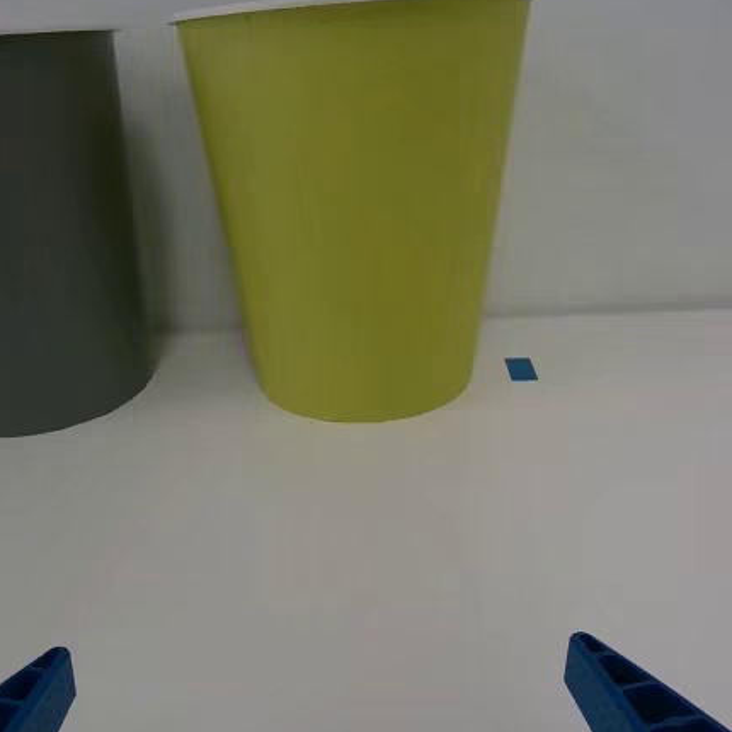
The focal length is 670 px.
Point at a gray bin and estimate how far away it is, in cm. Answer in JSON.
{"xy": [24, 244], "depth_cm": 38.4}
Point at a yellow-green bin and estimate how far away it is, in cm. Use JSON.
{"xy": [361, 211], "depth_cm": 35.5}
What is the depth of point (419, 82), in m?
0.319
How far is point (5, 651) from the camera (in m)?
0.288
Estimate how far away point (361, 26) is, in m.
0.300
